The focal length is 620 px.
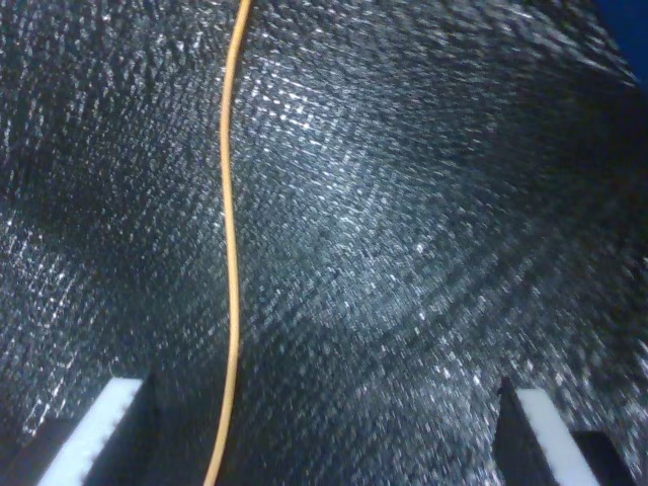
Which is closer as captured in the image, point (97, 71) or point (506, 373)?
point (506, 373)

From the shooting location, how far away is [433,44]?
0.454m

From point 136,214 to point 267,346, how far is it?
13.3 cm

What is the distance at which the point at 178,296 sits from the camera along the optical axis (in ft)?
1.386

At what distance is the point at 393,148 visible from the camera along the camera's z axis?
43.8 centimetres

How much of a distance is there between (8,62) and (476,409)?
417mm

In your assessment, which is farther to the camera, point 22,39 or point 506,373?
point 22,39

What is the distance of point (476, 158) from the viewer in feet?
1.424

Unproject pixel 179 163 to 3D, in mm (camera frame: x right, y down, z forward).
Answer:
(-108, -55, 442)

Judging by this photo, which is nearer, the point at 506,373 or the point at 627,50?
the point at 506,373

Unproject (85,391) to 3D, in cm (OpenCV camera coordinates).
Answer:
(-16.3, 10.0, 41.3)

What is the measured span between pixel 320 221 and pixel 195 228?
0.287 feet

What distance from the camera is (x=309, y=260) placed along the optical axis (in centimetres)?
42.2

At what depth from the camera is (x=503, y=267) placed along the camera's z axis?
412 mm

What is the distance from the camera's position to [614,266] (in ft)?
1.336

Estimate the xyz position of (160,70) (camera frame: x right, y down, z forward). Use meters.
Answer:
(-0.126, -0.126, 0.458)

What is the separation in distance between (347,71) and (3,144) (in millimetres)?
256

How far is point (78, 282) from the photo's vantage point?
0.429m

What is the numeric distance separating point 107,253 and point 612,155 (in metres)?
0.356

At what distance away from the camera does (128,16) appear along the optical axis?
46.8cm

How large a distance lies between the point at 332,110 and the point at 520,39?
147mm
